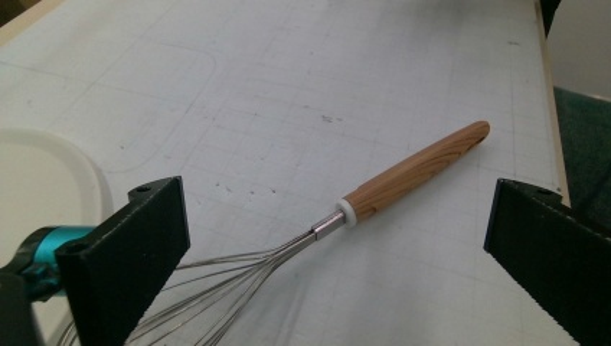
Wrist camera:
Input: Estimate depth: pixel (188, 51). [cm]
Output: Approx. 30 cm
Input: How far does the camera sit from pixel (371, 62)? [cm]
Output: Approx. 28 cm
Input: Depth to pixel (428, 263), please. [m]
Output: Approx. 0.18 m
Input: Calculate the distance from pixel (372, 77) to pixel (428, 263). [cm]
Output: Approx. 17 cm
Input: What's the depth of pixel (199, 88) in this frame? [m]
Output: Approx. 0.27 m
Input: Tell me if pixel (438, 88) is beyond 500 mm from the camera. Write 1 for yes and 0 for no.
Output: 0
